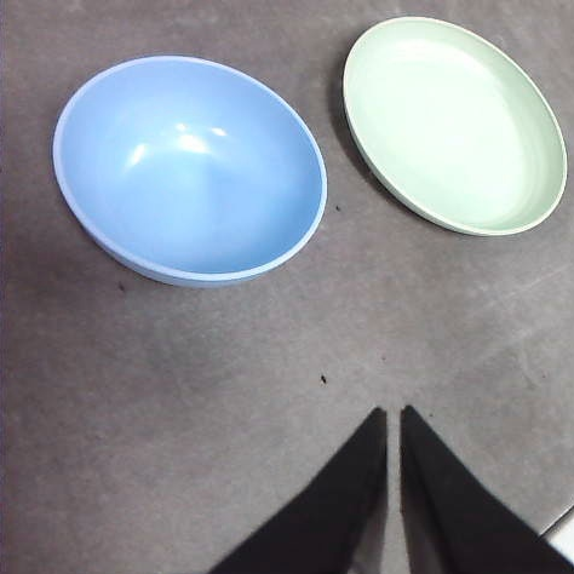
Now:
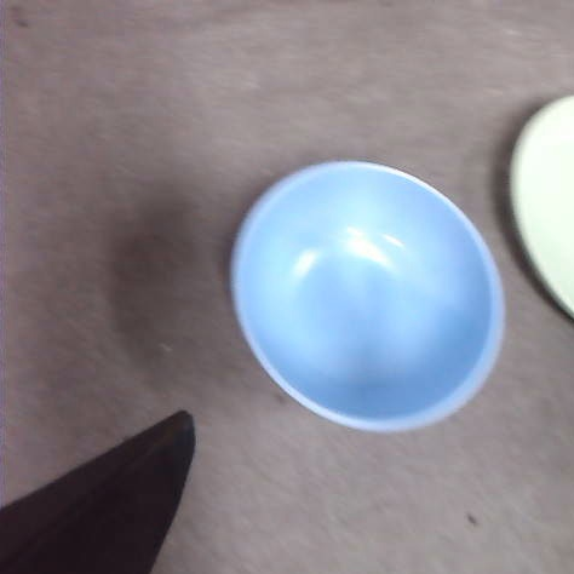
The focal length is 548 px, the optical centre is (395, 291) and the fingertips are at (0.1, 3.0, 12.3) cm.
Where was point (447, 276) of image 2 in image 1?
[279, 164]
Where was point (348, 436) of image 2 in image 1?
[195, 316]
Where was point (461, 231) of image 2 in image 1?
[286, 119]
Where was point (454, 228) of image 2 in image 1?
[279, 116]
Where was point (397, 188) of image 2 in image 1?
[222, 81]
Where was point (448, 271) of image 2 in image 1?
[279, 160]
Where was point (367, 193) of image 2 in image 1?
[192, 87]
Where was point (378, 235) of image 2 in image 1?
[209, 130]
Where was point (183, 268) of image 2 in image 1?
[11, 172]
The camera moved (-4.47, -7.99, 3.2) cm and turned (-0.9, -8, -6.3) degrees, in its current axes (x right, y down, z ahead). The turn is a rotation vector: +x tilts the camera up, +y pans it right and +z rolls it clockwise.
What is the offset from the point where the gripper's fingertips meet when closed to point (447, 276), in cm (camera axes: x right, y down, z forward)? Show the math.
In image 1: (279, 164)
Lens distortion: small
With the camera's turn undone = (279, 164) rotated by (0.9, 8, 6.3) degrees = (371, 150)
Shift in y = 150 - 276 = -126 px
Pixels from centre = 150 - 291 = -141 px
Depth = (focal length × move down - pixels from centre × move ahead) / shift = (548 × (-7.99) - (-141) × 3.2) / (-126) = (-4378.52 - (-451.2)) / (-126) = -3927.32 / (-126) = 31.2 cm
Right of the camera = (x - centre x) × depth / focal length = (447 - 395) × 31.2 / 548 = 3.0 cm
Down from the camera = (y - centre y) × depth / focal length = (276 - 291) × 31.2 / 548 = -0.9 cm
Offset = (right, down, depth) - fingertips = (3.0, -0.9, 31.2) - (0.1, 3.0, 12.3) = (2.9, -3.9, 18.9) cm
Between the fingers? no
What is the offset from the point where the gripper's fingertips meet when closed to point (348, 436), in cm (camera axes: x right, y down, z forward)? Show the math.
In image 1: (195, 316)
Lens distortion: small
With the camera's turn undone = (195, 316) rotated by (0.9, 8, 6.3) degrees = (277, 289)
Shift in y = 289 - 436 = -147 px
Pixels from centre = 289 - 291 = -2 px
Depth = (focal length × move down - pixels from centre × move ahead) / shift = (548 × (-7.99) - (-2) × 3.2) / (-147) = (-4378.52 - (-6.4)) / (-147) = -4372.12 / (-147) = 29.7 cm
Right of the camera = (x - centre x) × depth / focal length = (348 - 395) × 29.7 / 548 = -2.5 cm
Down from the camera = (y - centre y) × depth / focal length = (436 - 291) × 29.7 / 548 = 7.9 cm
Offset = (right, down, depth) - fingertips = (-2.5, 7.9, 29.7) - (0.1, 3.0, 12.3) = (-2.6, 4.9, 17.4) cm
Between the fingers? no
